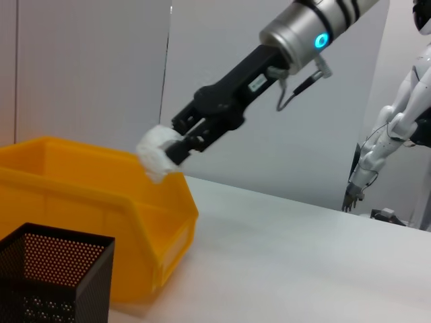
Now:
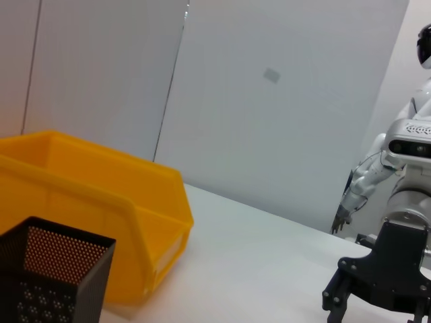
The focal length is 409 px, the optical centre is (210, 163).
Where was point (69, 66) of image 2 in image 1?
[55, 68]
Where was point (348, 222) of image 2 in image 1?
[361, 198]
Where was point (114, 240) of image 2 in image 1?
[113, 238]
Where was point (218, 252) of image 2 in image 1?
[227, 241]
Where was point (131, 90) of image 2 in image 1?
[123, 87]
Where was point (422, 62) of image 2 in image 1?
[420, 29]
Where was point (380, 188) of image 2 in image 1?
[389, 161]
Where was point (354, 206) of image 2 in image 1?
[365, 182]
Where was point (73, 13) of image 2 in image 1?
[52, 14]
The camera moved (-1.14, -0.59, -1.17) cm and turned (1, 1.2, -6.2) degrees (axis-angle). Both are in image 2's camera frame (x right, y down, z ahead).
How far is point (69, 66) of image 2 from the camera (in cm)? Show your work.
Same point in image 1: (55, 68)
Lens distortion: small
With the camera's turn undone = (55, 68) rotated by (-1, -1.2, 6.2) degrees = (57, 58)
Disparity in x = 57 − 69 = -12 px
Pixels from centre = 57 − 210 = -153 px
Depth = (focal length × move right − pixels from centre × move ahead) / disparity = (409 × (-1.14) − (-153) × (-1.17)) / (-12) = (-466.26 − 179.01) / (-12) = -645.27 / (-12) = 53.8 cm
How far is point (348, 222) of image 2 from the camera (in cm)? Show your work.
Same point in image 1: (361, 198)
Lens distortion: small
With the camera's turn undone = (361, 198) rotated by (-1, -1.2, 6.2) degrees = (347, 220)
Disparity in y = 220 − 222 = -2 px, too small to triangulate
Estimated depth ≈ 203.8 cm
